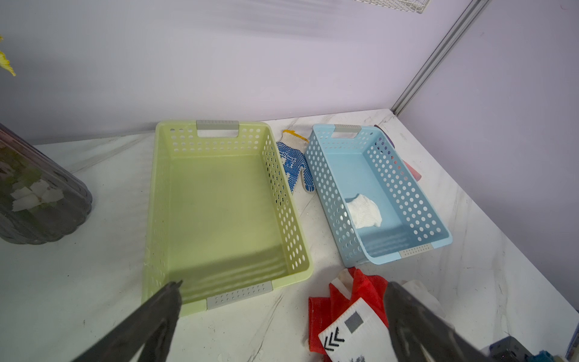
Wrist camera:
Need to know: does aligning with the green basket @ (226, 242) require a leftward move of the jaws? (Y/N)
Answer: Y
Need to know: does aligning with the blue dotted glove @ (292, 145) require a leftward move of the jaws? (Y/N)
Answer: N
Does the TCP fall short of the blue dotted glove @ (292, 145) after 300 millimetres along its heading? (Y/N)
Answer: Y
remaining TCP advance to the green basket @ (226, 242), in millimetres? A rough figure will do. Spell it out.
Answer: Two hundred six millimetres
